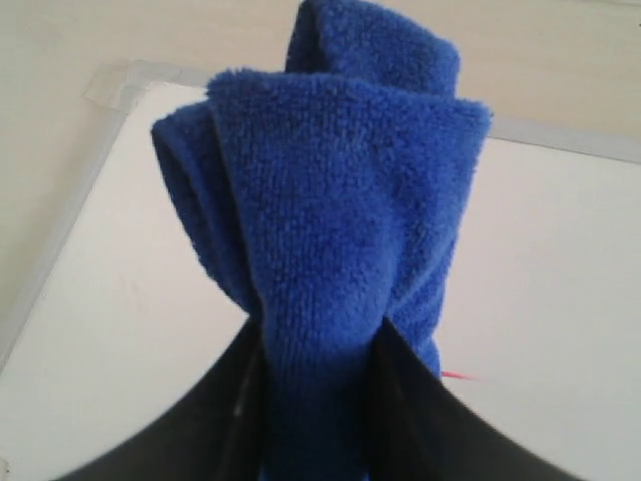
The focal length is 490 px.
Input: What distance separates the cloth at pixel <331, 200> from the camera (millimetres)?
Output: 87 mm.
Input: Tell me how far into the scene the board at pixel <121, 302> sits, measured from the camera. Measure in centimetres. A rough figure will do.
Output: 28 cm.
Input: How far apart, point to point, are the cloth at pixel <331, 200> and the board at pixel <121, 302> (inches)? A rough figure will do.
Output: 9 in.
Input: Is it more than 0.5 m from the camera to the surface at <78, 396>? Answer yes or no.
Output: No.
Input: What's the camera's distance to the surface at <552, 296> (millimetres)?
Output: 249 mm.
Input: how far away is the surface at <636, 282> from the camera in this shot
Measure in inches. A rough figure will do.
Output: 10 in.
